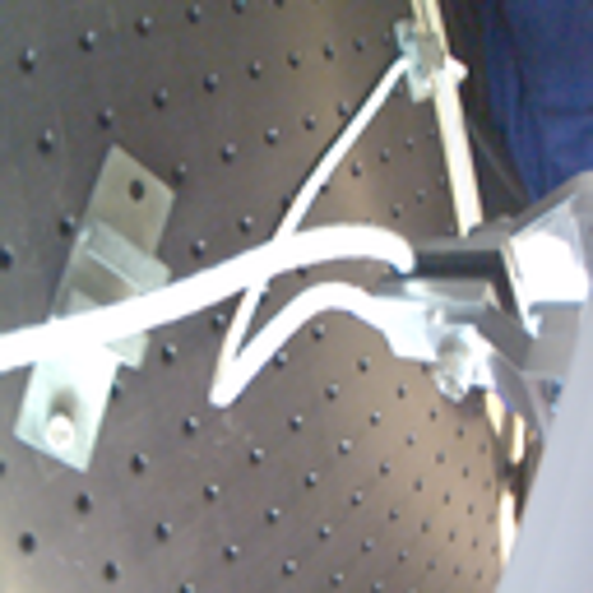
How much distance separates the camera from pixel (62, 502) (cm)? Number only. 16.7
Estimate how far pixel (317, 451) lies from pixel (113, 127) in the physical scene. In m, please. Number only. 0.152
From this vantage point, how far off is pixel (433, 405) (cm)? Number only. 30.4
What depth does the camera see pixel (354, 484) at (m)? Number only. 0.260
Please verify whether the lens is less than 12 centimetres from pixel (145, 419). No.
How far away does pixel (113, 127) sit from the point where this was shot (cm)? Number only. 18.1
